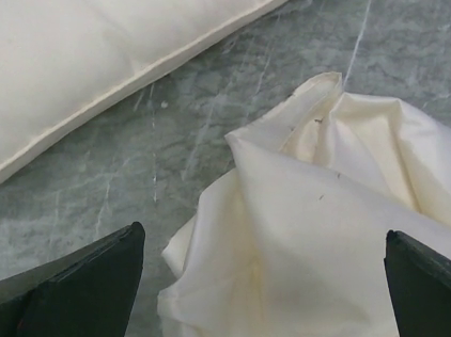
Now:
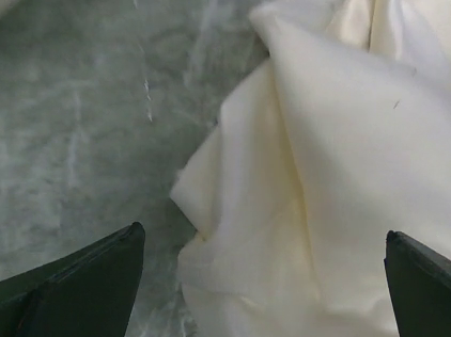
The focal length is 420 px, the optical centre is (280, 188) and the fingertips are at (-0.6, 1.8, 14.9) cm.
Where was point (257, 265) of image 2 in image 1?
[217, 307]
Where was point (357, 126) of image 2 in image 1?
[291, 210]
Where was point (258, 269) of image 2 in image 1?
[216, 310]
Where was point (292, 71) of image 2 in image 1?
[246, 172]
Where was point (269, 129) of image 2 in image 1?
[237, 213]
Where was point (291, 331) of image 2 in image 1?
out of view
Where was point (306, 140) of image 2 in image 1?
[255, 219]
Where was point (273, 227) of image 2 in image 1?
[232, 282]
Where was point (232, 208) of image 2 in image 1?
[197, 261]
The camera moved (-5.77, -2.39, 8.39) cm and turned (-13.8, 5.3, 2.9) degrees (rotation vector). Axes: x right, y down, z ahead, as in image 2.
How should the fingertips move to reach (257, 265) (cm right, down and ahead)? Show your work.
Same point in image 1: (217, 307)
Lens distortion: small
With the camera's turn undone = (217, 307) rotated by (13.8, -5.3, -2.9) degrees = (183, 208)
Shift in x = 183 - 257 = -74 px
Pixels from centre = 183 - 280 = -97 px
Depth = (focal length * move right - pixels from centre * move ahead) / shift = (420 * (-5.77) - (-97) * 8.39) / (-74) = (-2423.4 - (-813.83)) / (-74) = -1609.57 / (-74) = 21.8 cm
Right of the camera = (x - centre x) * depth / focal length = (257 - 280) * 21.8 / 420 = -1.2 cm
Down from the camera = (y - centre y) * depth / focal length = (265 - 188) * 21.8 / 420 = 4.0 cm
From the fingertips = (right, down, depth) - fingertips = (-1.2, 4.0, 21.8) - (-0.6, 1.8, 14.9) = (-0.6, 2.2, 6.9) cm
Between the fingers? no
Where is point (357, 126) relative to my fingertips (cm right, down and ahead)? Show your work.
Same point in image 1: (291, 210)
Lens distortion: small
With the camera's turn undone = (291, 210) rotated by (13.8, -5.3, -2.9) degrees = (250, 108)
Shift in x = 250 - 357 = -107 px
Pixels from centre = 250 - 280 = -30 px
Depth = (focal length * move right - pixels from centre * move ahead) / shift = (420 * (-5.77) - (-30) * 8.39) / (-107) = (-2423.4 - (-251.7)) / (-107) = -2171.7 / (-107) = 20.3 cm
Right of the camera = (x - centre x) * depth / focal length = (357 - 280) * 20.3 / 420 = 3.7 cm
Down from the camera = (y - centre y) * depth / focal length = (126 - 188) * 20.3 / 420 = -3.0 cm
From the fingertips = (right, down, depth) - fingertips = (3.7, -3.0, 20.3) - (-0.6, 1.8, 14.9) = (4.3, -4.8, 5.4) cm
Between the fingers? no
